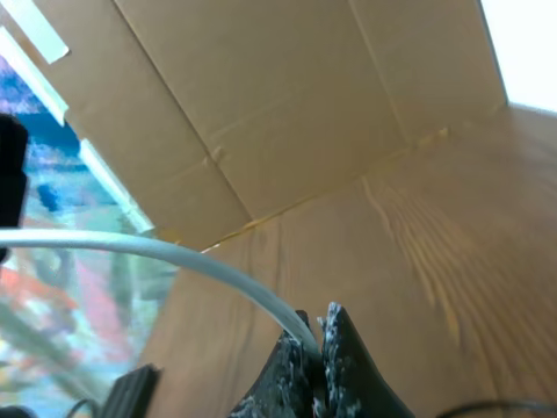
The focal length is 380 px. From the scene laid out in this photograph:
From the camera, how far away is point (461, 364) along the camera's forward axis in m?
0.321

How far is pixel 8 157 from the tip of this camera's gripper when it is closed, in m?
0.138

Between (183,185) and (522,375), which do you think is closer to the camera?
(522,375)

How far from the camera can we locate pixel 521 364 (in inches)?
11.52

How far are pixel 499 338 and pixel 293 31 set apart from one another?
61.6 cm

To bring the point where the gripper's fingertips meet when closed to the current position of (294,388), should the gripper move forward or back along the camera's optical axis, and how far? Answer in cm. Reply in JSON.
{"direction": "back", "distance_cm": 3.5}

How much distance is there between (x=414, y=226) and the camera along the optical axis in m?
0.538

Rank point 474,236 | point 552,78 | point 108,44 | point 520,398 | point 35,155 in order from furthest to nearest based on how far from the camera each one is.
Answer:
point 35,155, point 108,44, point 552,78, point 474,236, point 520,398

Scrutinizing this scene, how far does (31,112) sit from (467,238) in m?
0.836

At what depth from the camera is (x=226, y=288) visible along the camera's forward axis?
2.205ft

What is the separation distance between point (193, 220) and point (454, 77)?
0.632m

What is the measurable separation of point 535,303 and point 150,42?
29.18 inches

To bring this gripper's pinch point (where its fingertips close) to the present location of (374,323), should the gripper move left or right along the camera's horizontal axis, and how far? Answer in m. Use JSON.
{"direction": "right", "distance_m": 0.101}

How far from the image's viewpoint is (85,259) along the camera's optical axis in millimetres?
921

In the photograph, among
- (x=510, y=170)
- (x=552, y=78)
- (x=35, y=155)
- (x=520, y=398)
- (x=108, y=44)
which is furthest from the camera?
(x=35, y=155)

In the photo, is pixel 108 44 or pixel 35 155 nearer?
pixel 108 44

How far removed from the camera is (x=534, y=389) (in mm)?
272

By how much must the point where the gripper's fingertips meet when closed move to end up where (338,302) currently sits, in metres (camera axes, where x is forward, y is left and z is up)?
(0.388, -0.070, -0.086)

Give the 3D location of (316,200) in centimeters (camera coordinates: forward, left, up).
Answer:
(80.9, -8.3, 1.9)

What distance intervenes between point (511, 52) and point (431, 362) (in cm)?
60.5

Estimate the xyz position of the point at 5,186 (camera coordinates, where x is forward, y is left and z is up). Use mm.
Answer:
(155, 106, 9)

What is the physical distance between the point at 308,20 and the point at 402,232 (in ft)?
1.431

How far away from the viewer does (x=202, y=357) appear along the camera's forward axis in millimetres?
536

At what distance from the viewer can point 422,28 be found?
2.271ft

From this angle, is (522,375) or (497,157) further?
(497,157)

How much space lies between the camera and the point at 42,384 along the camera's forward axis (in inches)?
41.78

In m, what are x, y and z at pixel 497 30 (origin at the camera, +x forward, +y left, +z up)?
(0.661, -0.406, 0.331)
